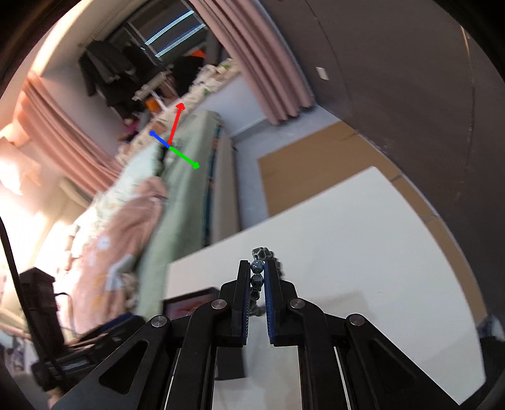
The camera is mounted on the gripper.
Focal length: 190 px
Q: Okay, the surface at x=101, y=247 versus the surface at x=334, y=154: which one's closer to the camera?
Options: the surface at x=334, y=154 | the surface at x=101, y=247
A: the surface at x=101, y=247
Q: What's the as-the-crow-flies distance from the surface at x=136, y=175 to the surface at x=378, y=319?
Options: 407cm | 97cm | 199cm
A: 97cm
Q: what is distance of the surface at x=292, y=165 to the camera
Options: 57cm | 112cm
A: 112cm
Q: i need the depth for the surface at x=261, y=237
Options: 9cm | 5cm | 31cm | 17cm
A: 31cm
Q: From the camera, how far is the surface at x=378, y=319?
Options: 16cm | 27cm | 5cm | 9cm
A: 16cm
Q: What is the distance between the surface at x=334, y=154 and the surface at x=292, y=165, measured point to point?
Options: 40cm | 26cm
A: 26cm
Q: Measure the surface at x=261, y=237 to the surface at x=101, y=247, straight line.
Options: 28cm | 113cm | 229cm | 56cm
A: 56cm
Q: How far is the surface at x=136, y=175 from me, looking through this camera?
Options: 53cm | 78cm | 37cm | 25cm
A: 78cm
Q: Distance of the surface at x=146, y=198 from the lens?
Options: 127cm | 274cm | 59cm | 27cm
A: 59cm
